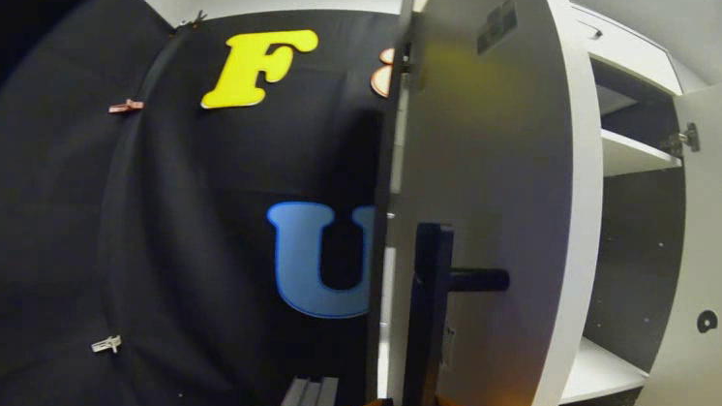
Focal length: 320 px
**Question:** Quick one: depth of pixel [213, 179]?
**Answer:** 647 mm

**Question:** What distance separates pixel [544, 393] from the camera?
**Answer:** 78 mm

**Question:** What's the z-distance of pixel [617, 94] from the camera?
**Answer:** 410 mm

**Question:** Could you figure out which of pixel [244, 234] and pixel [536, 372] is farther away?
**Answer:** pixel [244, 234]

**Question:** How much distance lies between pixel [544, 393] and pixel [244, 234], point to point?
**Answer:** 653 mm

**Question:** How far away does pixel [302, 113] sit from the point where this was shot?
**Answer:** 670 mm

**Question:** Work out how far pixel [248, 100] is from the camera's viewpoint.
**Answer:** 662 mm

